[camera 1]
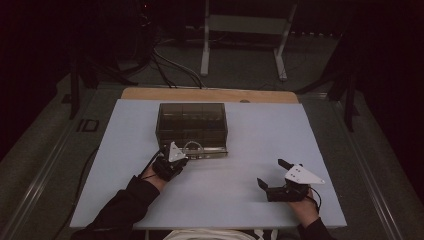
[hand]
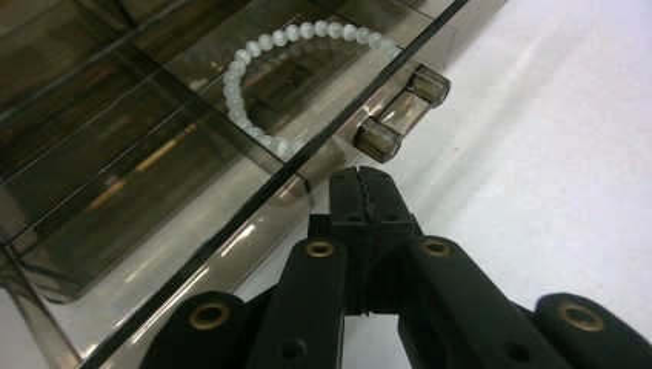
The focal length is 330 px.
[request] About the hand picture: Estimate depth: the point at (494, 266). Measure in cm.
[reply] Approximately 12 centimeters
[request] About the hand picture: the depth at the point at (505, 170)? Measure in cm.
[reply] Approximately 14 centimeters
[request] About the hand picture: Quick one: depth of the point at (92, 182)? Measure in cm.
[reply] Approximately 14 centimeters
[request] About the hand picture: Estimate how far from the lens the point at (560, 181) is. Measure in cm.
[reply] Approximately 13 centimeters
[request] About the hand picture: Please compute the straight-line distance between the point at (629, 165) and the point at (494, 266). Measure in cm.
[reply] Approximately 7 centimeters
